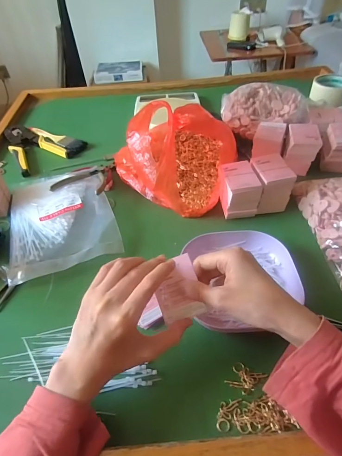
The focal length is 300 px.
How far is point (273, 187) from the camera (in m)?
0.459
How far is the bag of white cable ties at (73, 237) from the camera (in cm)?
49.3
